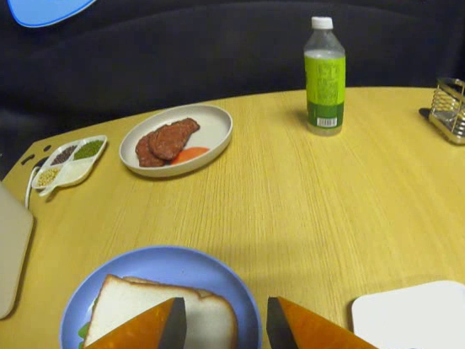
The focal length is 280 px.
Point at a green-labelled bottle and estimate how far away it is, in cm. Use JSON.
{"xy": [326, 58], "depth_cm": 31.0}
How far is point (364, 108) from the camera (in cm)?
45.8
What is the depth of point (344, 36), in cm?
49.4
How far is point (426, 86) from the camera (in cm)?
58.1
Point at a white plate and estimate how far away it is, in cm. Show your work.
Pixel: (210, 115)
Edges: (121, 159), (233, 122)
Size in the image = sqrt((233 - 121)^2 + (159 - 122)^2) = 118 px
True size ≈ 20.5 cm
Depth = focal length * true size / size in the image = 280 * 20.5 / 118 = 48.6 cm
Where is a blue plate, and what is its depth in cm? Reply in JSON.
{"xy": [173, 265], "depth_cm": 26.5}
